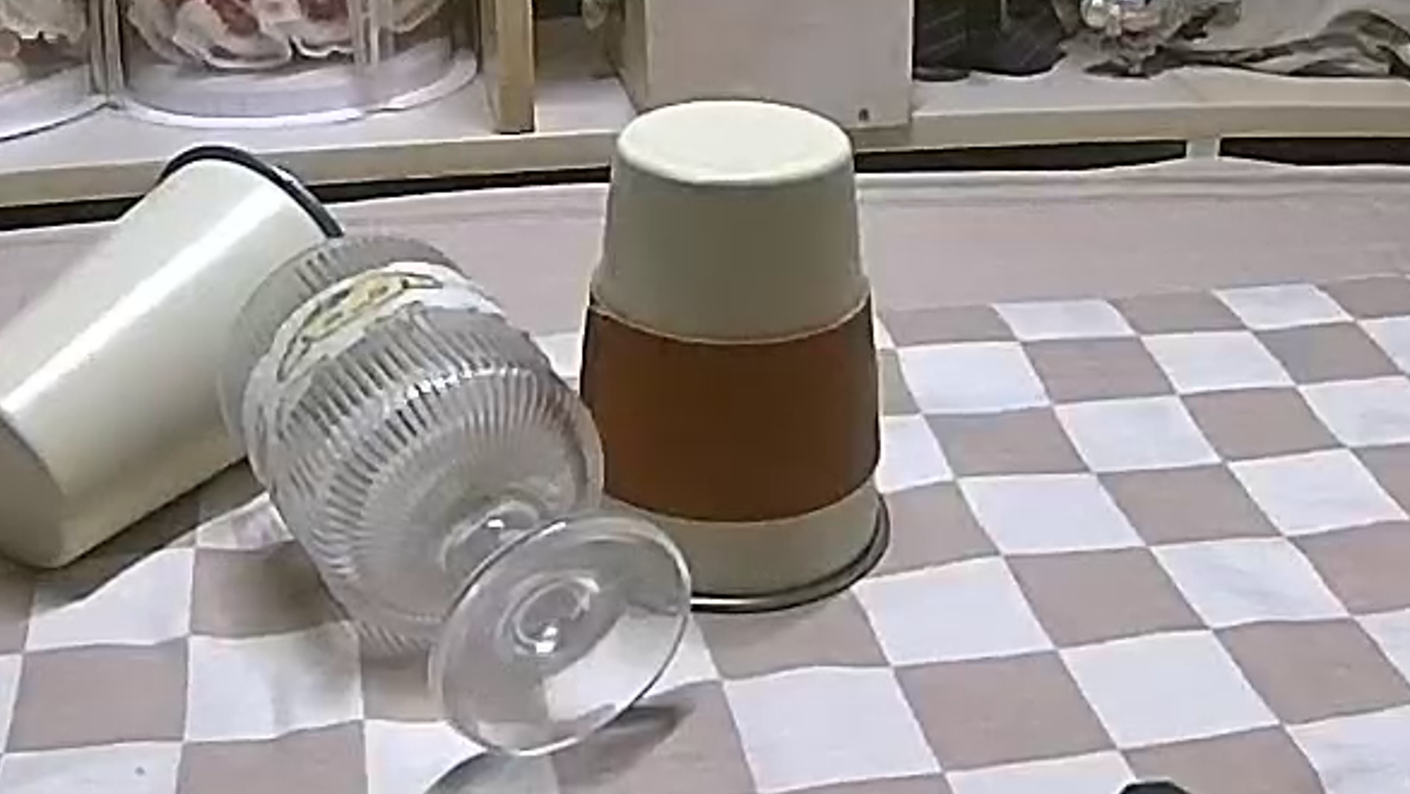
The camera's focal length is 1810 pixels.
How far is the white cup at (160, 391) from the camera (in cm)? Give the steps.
Physical size ~ 6.3 cm
Edge pixels: (58, 282), (227, 463)
Size in the image = sqrt((227 - 58)**2 + (463 - 282)**2) = 248 px
Distance from the camera = focal length * physical size / size in the image = 1810 * 6.3 / 248 = 46.0 cm
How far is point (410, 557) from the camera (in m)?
0.38
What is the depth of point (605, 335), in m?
0.42
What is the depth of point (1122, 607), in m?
0.41
